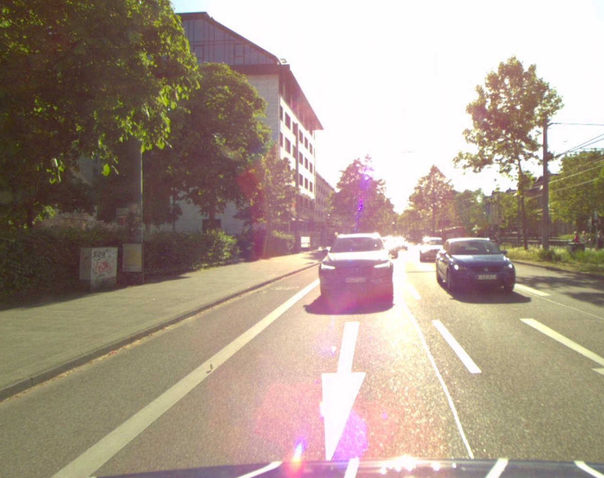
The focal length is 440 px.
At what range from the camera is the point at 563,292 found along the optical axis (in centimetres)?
1149

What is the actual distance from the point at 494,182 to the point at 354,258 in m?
18.3

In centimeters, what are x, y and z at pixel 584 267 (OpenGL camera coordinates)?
(1189, -119, -1719)

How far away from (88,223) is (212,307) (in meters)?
59.7

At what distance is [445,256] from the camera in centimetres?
1287

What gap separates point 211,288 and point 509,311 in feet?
29.3

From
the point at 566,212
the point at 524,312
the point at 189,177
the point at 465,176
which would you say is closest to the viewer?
the point at 524,312

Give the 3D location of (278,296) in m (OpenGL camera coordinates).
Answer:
(-0.64, -1.67, -13.11)

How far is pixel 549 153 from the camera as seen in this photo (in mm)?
23859

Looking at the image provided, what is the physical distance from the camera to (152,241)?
1651cm

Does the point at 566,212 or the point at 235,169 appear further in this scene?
the point at 566,212

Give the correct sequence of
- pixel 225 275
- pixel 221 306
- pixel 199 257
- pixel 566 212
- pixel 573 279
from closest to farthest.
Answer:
pixel 221 306, pixel 573 279, pixel 225 275, pixel 199 257, pixel 566 212

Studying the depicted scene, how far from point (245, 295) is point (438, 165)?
60.3 m

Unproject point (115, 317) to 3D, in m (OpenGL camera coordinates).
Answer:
(-3.76, -1.60, -9.54)

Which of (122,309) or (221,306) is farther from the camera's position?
(221,306)

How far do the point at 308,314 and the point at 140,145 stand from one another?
6.31 meters

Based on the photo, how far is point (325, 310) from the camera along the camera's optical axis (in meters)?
10.1

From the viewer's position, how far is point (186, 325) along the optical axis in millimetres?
9171

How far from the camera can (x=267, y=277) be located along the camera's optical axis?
59.6 ft

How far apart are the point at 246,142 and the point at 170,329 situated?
1729 cm

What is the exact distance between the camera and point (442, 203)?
218 ft

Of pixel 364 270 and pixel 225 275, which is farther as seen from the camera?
pixel 225 275

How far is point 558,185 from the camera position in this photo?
65.9 m
